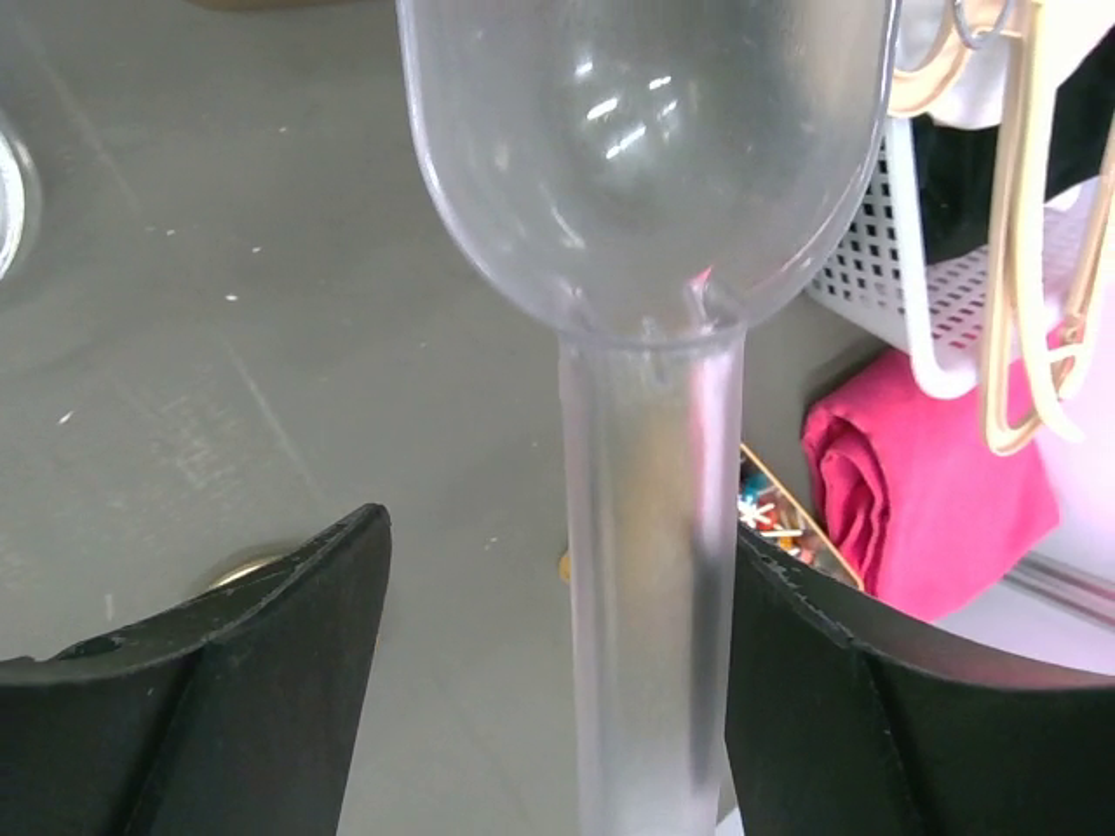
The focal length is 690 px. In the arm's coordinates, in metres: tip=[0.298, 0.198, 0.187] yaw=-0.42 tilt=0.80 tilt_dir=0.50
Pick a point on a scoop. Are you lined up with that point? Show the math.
Scoop: at (648, 166)
Where the gripper would land if it went straight down: (331, 379)
Gap right in the image ≈ -0.011 m, ignoring height (the point only appears right of the landing spot because of the viewpoint)
Gap up in the image ≈ 0.069 m
Image right, in the arm's axes = (cos(yaw), sin(yaw)) = (cos(-0.42), sin(-0.42)) = (0.913, -0.408)
Image up, in the arm's axes = (-sin(yaw), cos(yaw)) = (0.408, 0.913)
Move = gap right × image right + gap up × image up = -0.011 × (0.913, -0.408) + 0.069 × (0.408, 0.913) = (0.018, 0.067) m
Goal = tip + move = (0.298, 0.198) + (0.018, 0.067) = (0.316, 0.265) m
Distance to move = √(0.018² + 0.067²) = 0.069 m
Lined up (within 0.02 m)? 0.069 ≥ 0.02, so no
